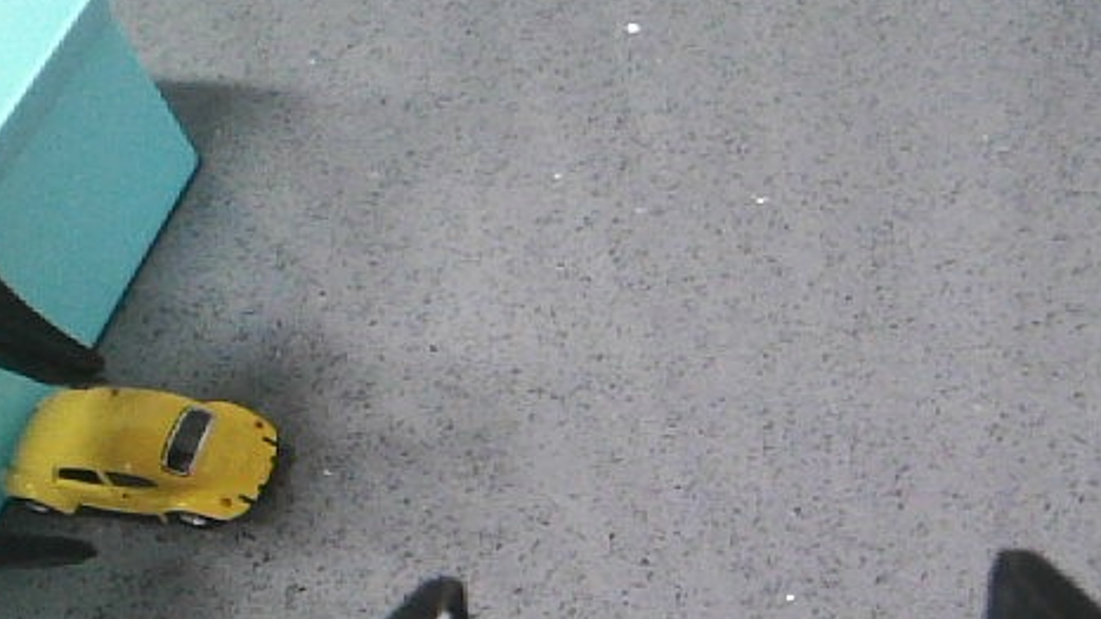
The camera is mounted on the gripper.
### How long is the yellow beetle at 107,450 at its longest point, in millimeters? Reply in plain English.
At its longest, the yellow beetle at 107,450 measures roughly 99 mm.

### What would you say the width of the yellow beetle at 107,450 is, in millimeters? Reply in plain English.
The breadth of the yellow beetle at 107,450 is about 45 mm.

